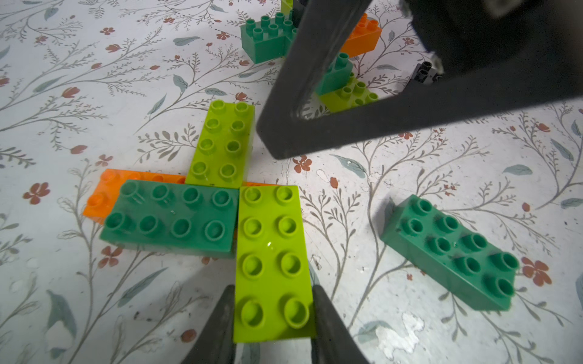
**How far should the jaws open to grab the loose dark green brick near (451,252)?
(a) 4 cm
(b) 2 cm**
a

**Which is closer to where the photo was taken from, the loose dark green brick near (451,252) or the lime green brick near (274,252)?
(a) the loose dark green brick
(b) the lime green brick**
b

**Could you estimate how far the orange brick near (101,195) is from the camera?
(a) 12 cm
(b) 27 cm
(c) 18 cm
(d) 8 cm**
a

